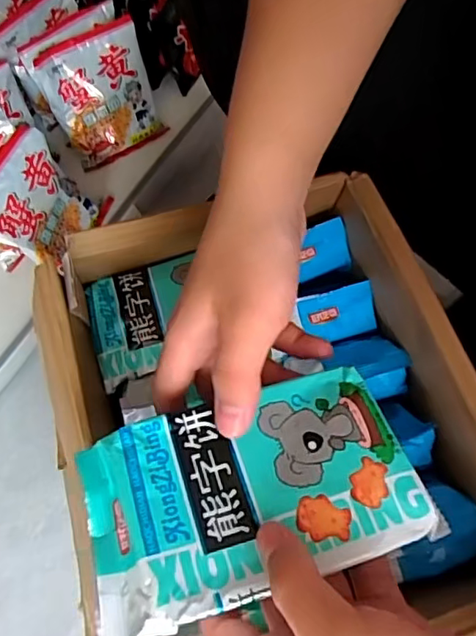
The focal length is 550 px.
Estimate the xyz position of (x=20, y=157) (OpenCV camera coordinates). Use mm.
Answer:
(-234, -172, 540)

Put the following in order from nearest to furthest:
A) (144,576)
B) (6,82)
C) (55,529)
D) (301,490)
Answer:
(144,576) < (301,490) < (6,82) < (55,529)

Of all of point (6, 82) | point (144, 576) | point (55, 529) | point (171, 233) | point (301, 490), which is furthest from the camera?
point (55, 529)

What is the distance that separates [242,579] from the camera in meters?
0.263

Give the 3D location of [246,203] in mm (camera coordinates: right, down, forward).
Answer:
(3, -57, 264)

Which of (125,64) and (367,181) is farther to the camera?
(125,64)

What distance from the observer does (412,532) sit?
0.282 metres

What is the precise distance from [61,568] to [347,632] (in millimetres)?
508

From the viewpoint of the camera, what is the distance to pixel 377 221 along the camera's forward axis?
0.405m

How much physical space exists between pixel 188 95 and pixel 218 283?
518mm

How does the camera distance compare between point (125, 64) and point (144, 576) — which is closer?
point (144, 576)

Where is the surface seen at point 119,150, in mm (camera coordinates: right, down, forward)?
(-150, -212, 650)

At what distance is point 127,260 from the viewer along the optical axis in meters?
0.405

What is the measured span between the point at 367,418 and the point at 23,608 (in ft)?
1.673

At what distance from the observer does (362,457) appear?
29.2 cm

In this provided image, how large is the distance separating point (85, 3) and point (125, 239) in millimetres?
452

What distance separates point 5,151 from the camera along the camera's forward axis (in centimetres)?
54.1

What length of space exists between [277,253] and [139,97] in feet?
1.477

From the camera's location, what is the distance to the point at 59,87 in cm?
58.4

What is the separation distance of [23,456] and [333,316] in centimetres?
47.0

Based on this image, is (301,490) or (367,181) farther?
(367,181)

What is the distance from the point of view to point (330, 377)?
0.316 meters

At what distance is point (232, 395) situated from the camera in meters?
0.270
